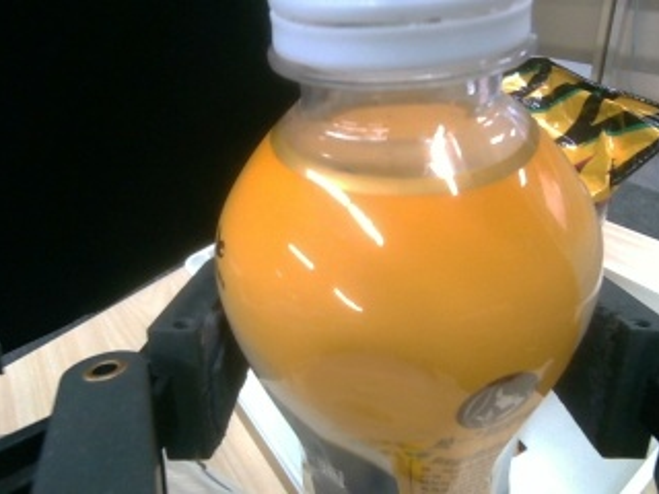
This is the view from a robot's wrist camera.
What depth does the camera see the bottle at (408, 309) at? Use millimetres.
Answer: 56 millimetres
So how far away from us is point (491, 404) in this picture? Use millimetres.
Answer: 62 millimetres
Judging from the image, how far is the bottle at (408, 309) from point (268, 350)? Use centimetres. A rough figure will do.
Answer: 2 centimetres
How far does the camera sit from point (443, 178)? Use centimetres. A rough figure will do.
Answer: 6 centimetres
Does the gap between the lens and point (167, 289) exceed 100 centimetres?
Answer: nope
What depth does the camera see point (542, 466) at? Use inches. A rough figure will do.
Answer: 10 inches
